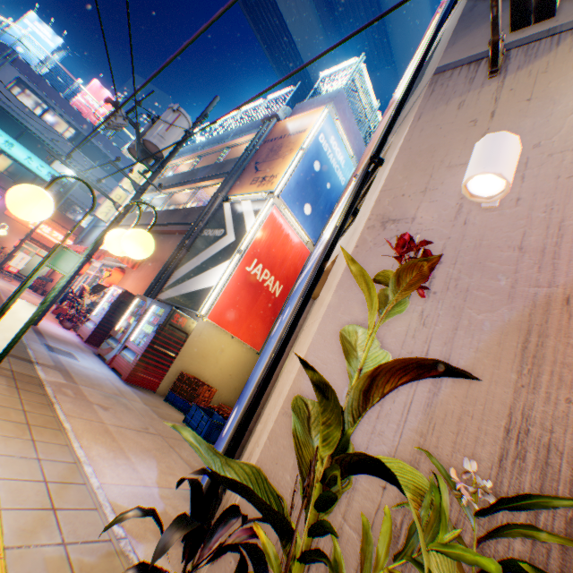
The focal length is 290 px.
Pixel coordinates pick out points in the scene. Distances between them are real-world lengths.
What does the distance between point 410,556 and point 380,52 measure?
92.2ft

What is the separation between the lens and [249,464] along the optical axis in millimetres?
1507

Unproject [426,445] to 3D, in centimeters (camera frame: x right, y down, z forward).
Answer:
(81, 91, 165)

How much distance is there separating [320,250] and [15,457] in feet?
11.6

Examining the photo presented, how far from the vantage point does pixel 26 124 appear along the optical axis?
998 inches

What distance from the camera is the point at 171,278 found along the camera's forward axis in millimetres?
9914

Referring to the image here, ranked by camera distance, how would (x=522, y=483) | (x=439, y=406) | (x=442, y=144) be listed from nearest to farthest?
(x=522, y=483) → (x=439, y=406) → (x=442, y=144)

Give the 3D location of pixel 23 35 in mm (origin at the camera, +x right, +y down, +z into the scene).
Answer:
(-22600, -21599, 24641)

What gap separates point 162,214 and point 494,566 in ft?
53.2

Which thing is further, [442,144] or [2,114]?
[2,114]

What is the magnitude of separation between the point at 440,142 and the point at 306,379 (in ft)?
8.82

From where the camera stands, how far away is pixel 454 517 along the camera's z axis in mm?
1434

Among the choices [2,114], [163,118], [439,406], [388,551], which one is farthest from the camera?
[2,114]

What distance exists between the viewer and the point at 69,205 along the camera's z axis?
2883cm

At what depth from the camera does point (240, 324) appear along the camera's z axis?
910cm

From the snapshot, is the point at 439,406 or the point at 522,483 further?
the point at 439,406

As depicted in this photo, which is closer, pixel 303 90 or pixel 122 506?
pixel 122 506

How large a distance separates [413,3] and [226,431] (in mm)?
24398

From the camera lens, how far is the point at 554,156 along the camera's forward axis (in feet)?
7.16

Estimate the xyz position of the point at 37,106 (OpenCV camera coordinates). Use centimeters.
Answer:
(-2275, -1646, 2614)

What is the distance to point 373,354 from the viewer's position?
1791 millimetres

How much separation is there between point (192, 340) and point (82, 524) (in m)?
6.02

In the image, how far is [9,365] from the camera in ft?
14.0
